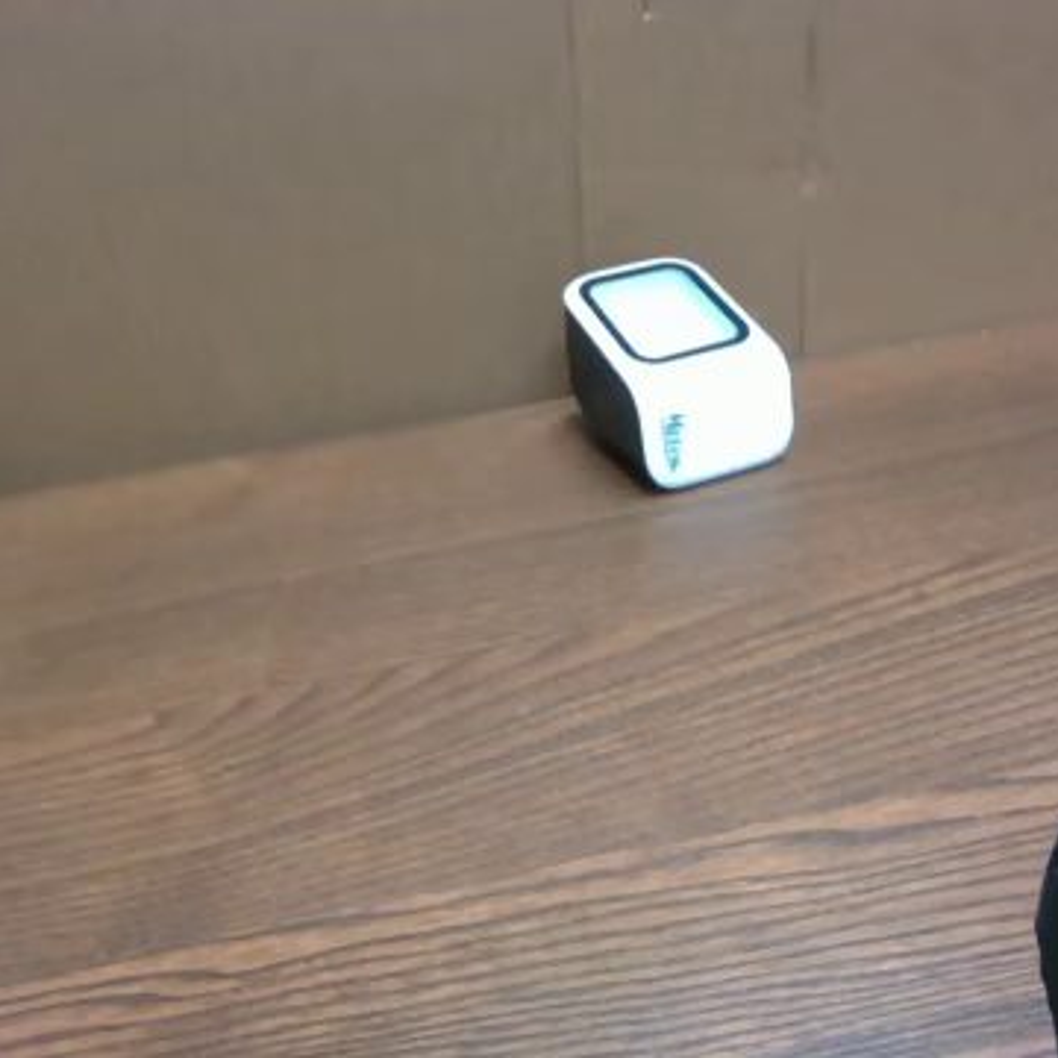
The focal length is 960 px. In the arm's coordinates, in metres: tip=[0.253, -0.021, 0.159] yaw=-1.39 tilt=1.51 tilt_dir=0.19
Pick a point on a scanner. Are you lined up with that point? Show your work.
Scanner: at (680, 374)
Going straight down, the gripper lands: below the picture
Offset right in the picture ≈ 0.097 m
Offset up in the picture ≈ 0.398 m
Picture right, in the arm's axes = (cos(yaw), sin(yaw)) = (cos(-1.39), sin(-1.39)) = (0.180, -0.984)
Picture up, in the arm's axes = (-sin(yaw), cos(yaw)) = (0.984, 0.180)
Move = offset right × picture right + offset up × picture up = 0.097 × (0.180, -0.984) + 0.398 × (0.984, 0.180) = (0.409, -0.024) m
Target = tip + move = (0.253, -0.021) + (0.409, -0.024) = (0.662, -0.045) m
Distance to move = √(0.409² + (-0.024)²) = 0.410 m
Lined up (within 0.02 m)? 0.410 ≥ 0.02, so no
